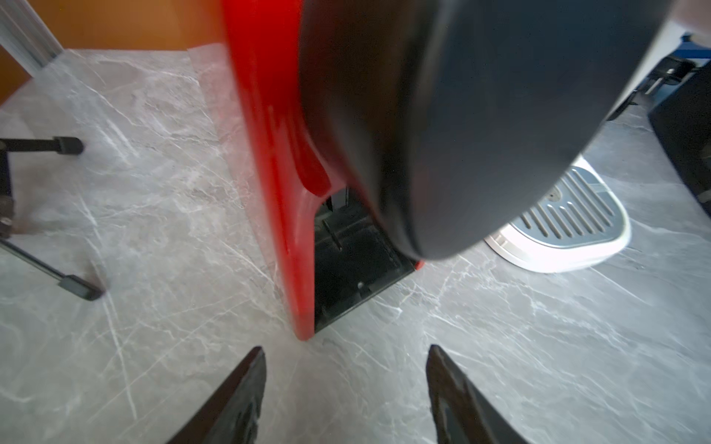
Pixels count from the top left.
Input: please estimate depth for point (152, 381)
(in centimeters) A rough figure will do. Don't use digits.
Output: fifteen centimetres
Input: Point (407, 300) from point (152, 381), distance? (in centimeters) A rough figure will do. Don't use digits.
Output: seventeen centimetres
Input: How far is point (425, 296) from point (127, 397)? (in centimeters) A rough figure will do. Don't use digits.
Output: twenty centimetres
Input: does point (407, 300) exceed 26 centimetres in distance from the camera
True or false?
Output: false
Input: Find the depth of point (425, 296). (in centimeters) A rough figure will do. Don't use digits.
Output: eighteen centimetres
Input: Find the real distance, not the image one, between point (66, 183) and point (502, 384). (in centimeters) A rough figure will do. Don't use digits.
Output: thirty-eight centimetres
